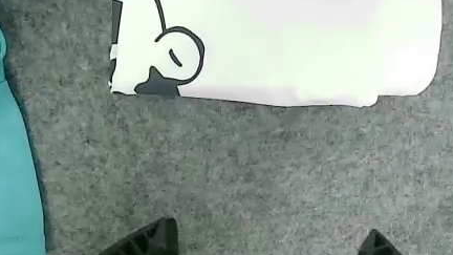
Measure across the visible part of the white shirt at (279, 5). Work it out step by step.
Real span ≈ 15.8 cm
Edges: (112, 5), (441, 5)
Span in the image = 441 - 112 = 329 px
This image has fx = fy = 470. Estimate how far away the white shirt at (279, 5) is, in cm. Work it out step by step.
Distance from the camera = focal length × real span / span in the image = 470 × 15.8 / 329 = 22.6 cm
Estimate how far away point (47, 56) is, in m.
0.239
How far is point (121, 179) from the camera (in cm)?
25.6
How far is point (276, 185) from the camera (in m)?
0.265
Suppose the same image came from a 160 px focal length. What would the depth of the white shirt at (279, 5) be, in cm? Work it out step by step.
Distance from the camera = focal length × real span / span in the image = 160 × 15.8 / 329 = 7.7 cm
